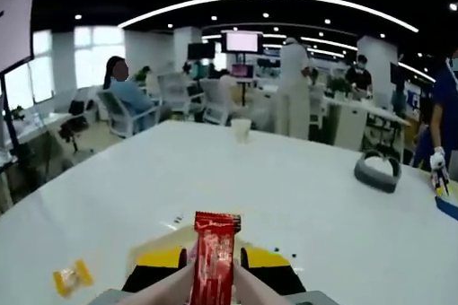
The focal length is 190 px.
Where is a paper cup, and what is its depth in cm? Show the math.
Pixel: (241, 129)
Endpoints: (241, 118), (241, 143)
Size in pixels = 143 − 118 = 25 px
True size ≈ 9.1 cm
Distance = focal length × true size / size in pixels = 190 × 9.1 / 25 = 69.2 cm
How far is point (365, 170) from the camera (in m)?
0.45
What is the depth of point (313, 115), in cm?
219.9
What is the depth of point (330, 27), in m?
3.58
